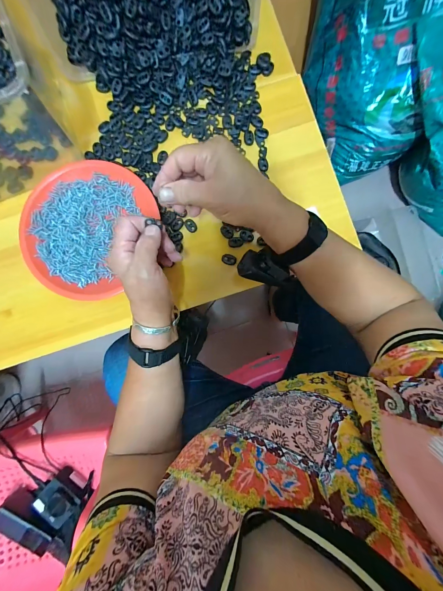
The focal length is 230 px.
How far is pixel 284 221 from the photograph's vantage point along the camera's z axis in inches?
9.12

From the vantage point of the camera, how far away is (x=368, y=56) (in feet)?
1.954

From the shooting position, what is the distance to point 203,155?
0.214m

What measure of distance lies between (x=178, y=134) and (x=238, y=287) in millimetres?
254

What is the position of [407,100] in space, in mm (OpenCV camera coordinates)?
(506, -530, 636)

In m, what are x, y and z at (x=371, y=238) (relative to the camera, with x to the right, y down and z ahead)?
(0.549, -0.209, 0.856)

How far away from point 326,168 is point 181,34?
0.934 feet

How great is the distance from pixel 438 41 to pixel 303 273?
32.74 inches

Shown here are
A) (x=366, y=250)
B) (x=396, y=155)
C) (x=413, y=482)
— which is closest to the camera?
(x=413, y=482)

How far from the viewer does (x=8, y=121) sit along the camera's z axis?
1.183ft

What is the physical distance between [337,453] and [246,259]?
20.6cm

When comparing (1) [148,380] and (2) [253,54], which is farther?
(2) [253,54]

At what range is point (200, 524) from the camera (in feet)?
0.608

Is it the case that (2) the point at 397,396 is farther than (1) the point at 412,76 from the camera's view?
No

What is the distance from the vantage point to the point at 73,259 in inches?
13.35

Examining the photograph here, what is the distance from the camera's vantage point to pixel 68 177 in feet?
1.119

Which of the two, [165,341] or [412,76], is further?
[412,76]

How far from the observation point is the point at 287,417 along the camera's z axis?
0.237 metres

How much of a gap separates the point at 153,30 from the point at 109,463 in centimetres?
59.6

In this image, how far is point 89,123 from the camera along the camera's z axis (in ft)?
1.205

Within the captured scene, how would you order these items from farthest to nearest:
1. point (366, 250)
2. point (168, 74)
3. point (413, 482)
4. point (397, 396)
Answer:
point (366, 250) > point (168, 74) > point (397, 396) > point (413, 482)

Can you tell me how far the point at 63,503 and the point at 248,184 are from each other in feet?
2.211

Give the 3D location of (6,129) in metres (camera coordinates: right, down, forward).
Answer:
(-0.326, -0.252, 0.355)
